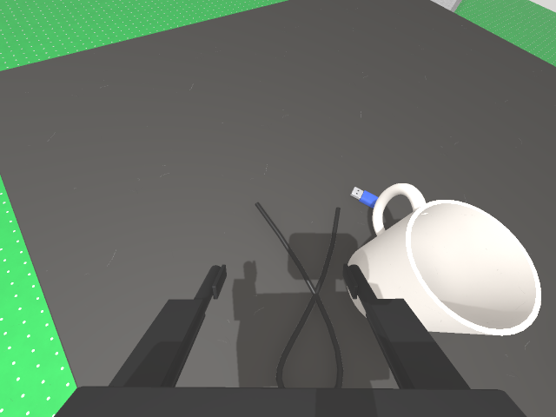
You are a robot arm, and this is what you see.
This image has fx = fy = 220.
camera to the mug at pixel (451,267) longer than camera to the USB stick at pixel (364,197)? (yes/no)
no
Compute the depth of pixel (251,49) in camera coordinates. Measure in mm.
401 mm
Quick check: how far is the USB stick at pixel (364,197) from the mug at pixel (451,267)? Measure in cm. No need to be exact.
11 cm
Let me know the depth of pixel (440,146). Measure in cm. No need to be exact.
34 cm
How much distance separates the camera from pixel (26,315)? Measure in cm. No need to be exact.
75 cm
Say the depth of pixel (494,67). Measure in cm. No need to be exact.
46 cm
